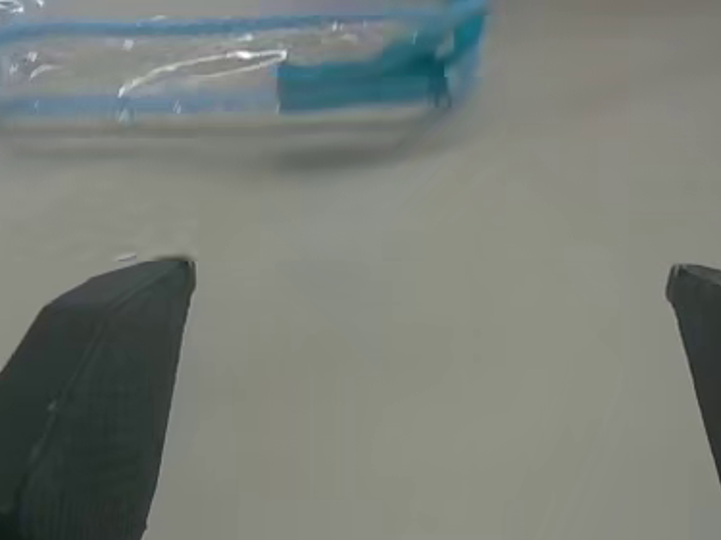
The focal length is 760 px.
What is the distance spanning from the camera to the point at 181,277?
0.322 ft

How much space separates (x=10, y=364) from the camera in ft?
0.226

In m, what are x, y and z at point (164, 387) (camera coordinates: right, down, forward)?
(-0.023, 0.014, 0.092)

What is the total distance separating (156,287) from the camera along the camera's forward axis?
0.088 meters

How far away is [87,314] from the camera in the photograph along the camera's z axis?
75mm

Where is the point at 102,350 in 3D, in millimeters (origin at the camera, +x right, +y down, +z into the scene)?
(-24, 7, 71)

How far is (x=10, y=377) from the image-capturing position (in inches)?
2.63

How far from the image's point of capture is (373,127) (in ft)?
0.774

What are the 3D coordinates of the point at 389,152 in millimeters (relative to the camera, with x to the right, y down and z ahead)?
(9, -36, 230)

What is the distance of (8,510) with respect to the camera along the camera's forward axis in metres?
0.057

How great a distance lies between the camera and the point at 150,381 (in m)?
0.086

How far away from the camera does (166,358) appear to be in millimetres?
92
